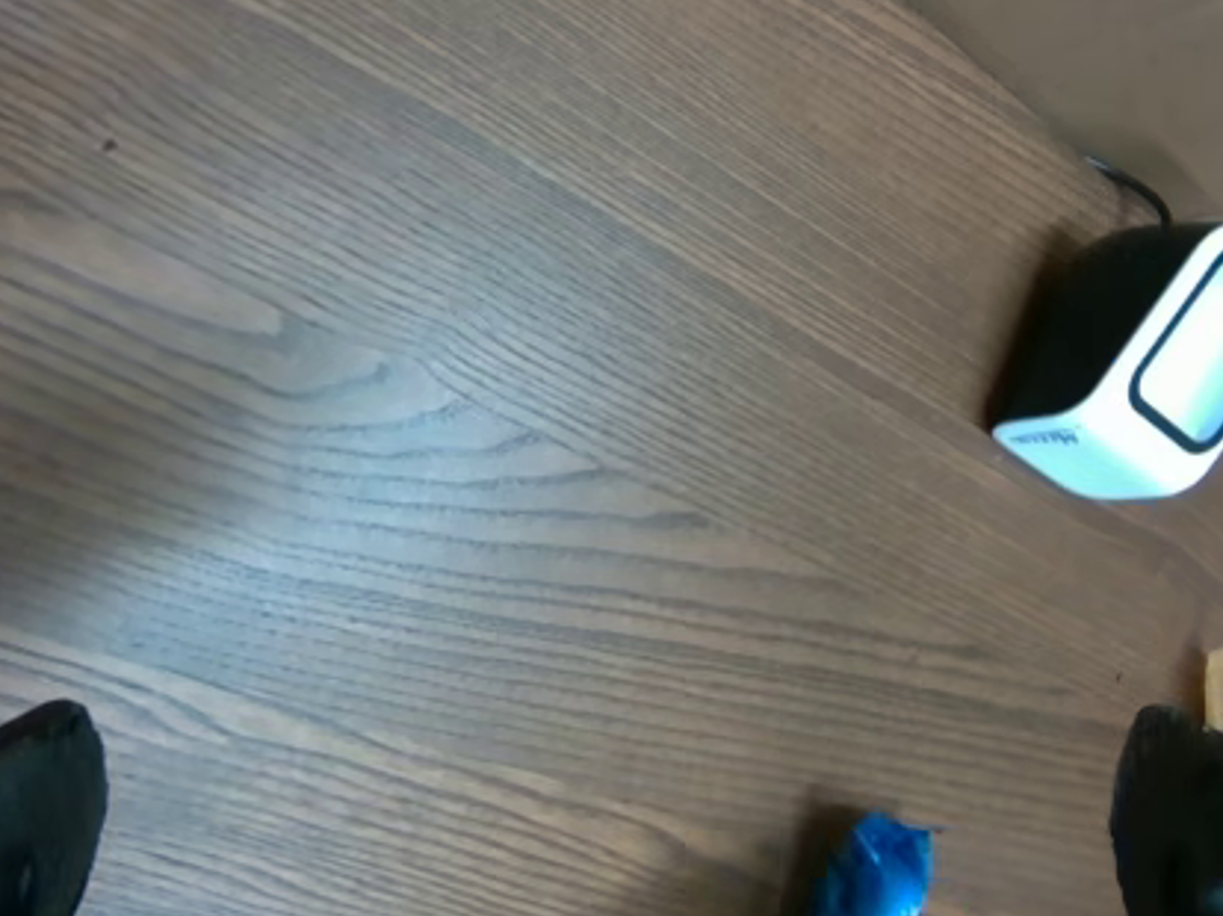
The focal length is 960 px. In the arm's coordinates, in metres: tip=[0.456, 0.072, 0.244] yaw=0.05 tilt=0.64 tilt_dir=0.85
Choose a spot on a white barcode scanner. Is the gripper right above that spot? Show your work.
White barcode scanner: at (1171, 323)
Where the gripper would land: (243, 507)
Error right in the image ≈ 0.368 m
Error up in the image ≈ 0.073 m
Image right, in the arm's axes = (cos(yaw), sin(yaw)) = (cos(0.05), sin(0.05)) = (0.999, 0.050)
Image up, in the arm's axes = (-sin(yaw), cos(yaw)) = (-0.050, 0.999)
Move = error right · image right + error up · image up = 0.368 · (0.999, 0.050) + 0.073 · (-0.050, 0.999) = (0.364, 0.091) m
New position = tip + move = (0.456, 0.072) + (0.364, 0.091) = (0.820, 0.163) m
Length of the move = √(0.364² + 0.091²) = 0.375 m
Lined up (within 0.02 m)? 0.375 ≥ 0.02, so no
